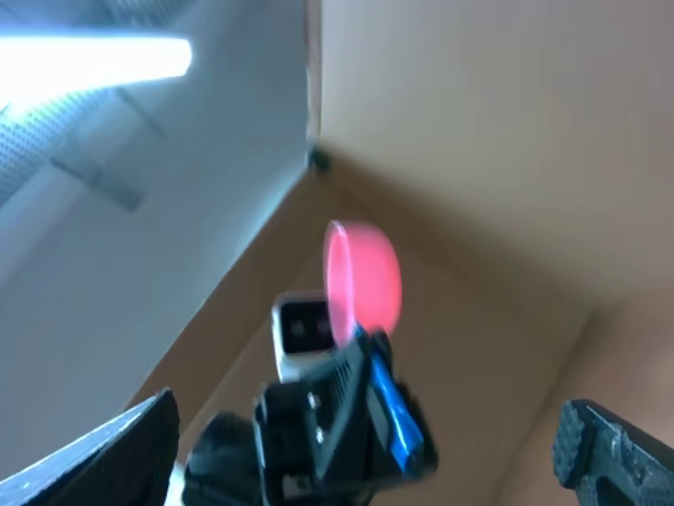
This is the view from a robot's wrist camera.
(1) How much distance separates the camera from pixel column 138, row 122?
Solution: 2.283 m, roughly.
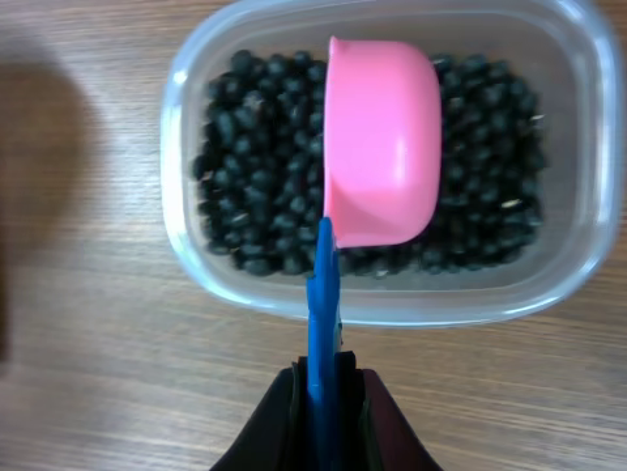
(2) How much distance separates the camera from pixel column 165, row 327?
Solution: 0.251 m, roughly.
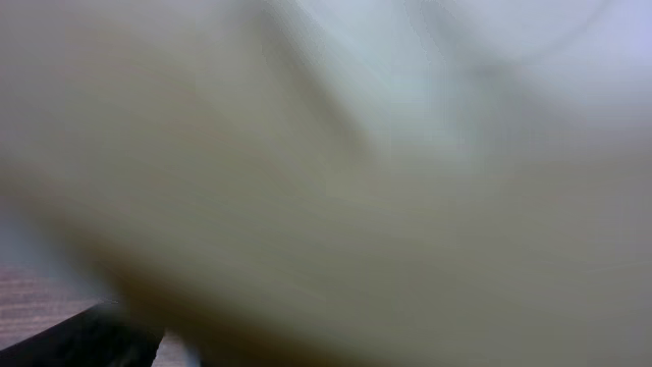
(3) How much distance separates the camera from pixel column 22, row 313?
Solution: 0.116 m, roughly.
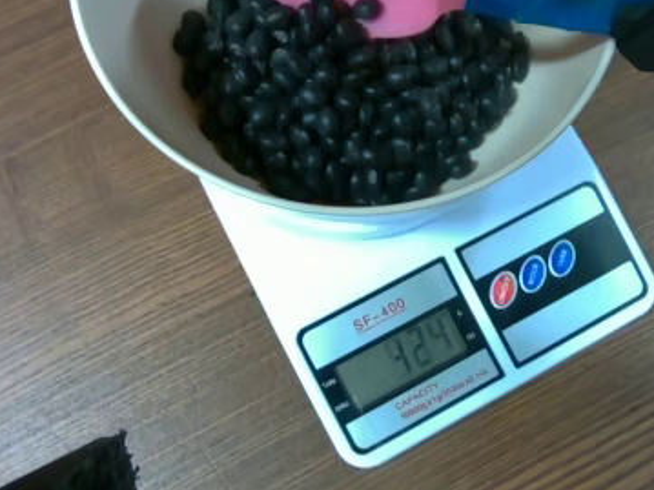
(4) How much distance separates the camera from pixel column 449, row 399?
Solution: 0.234 m, roughly.
